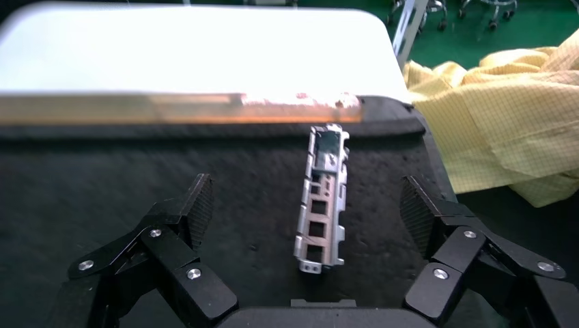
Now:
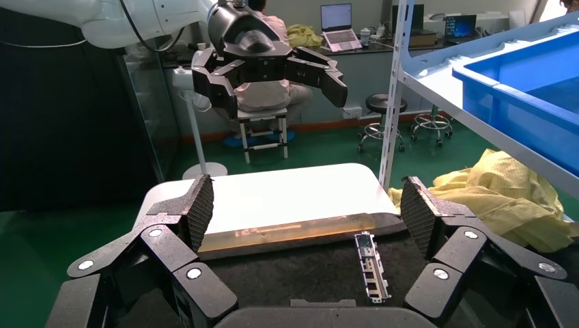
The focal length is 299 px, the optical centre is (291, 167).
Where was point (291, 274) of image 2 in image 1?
[176, 184]
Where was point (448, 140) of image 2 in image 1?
[505, 23]
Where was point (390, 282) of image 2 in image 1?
[353, 227]
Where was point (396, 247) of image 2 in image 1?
[386, 161]
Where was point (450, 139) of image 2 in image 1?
[508, 22]
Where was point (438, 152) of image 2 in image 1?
[486, 38]
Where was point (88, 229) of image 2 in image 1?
hidden
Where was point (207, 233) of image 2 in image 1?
[70, 92]
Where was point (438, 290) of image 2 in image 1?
on the gripper
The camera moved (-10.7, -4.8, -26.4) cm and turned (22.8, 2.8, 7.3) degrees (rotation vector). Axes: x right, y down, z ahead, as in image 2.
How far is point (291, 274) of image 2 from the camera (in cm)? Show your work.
In image 1: (176, 184)
Lens distortion: small
Corrected for the turn = (176, 184) rotated by (-22.8, -2.8, -7.3) degrees = (155, 334)
Disparity in x = 155 - 291 = -136 px
Pixels from centre = 155 - 291 = -136 px
Depth = (focal length * move right - pixels from centre * move ahead) / disparity = (299 * (-10.7) - (-136) * (-26.4)) / (-136) = (-3199.3 - 3590.4) / (-136) = -6789.7 / (-136) = 49.9 cm
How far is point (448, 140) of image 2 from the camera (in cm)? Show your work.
In image 1: (505, 23)
Lens distortion: small
Corrected for the turn = (505, 23) rotated by (-22.8, -2.8, -7.3) degrees = (452, 133)
Disparity in y = 133 - 140 = -7 px, too small to triangulate
Depth ≈ 266.4 cm
